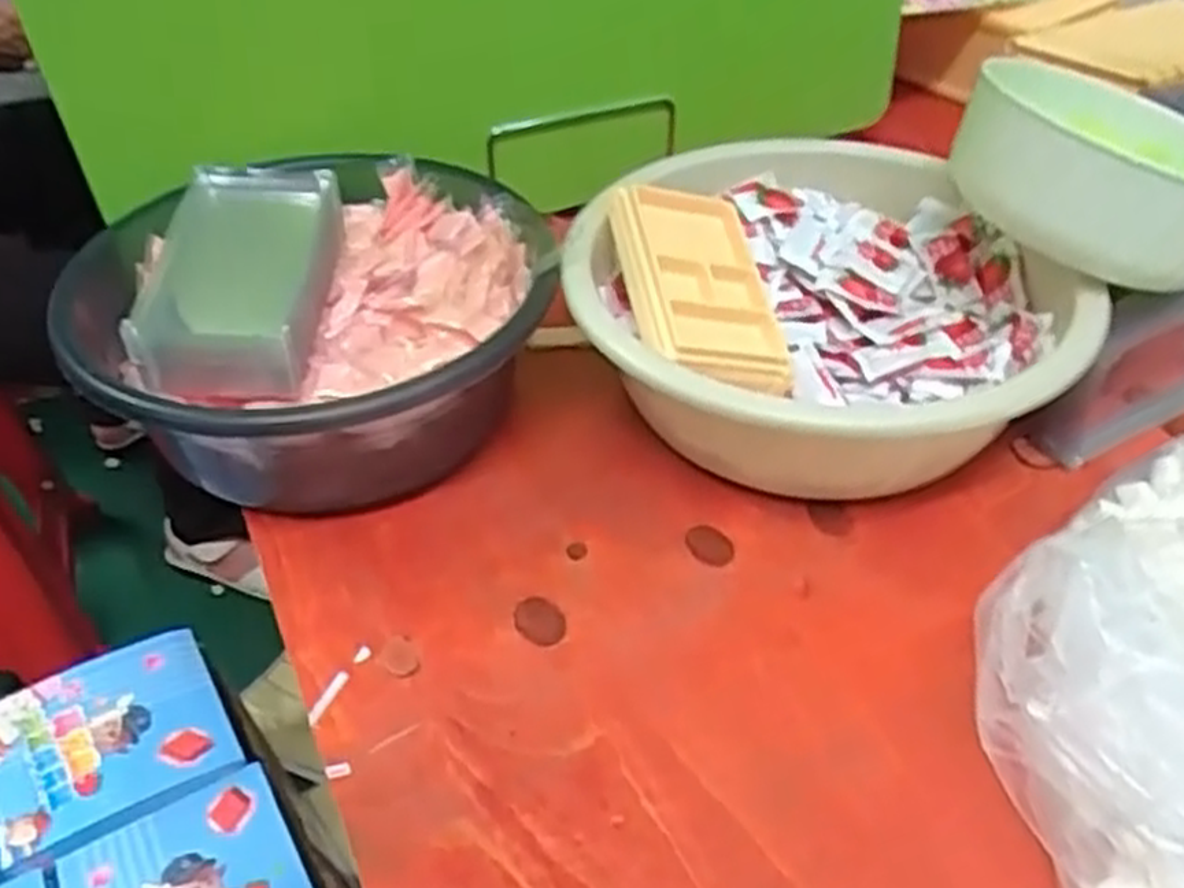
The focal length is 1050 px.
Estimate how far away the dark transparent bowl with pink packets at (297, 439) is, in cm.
59.9
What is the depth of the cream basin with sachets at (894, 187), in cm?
61.4
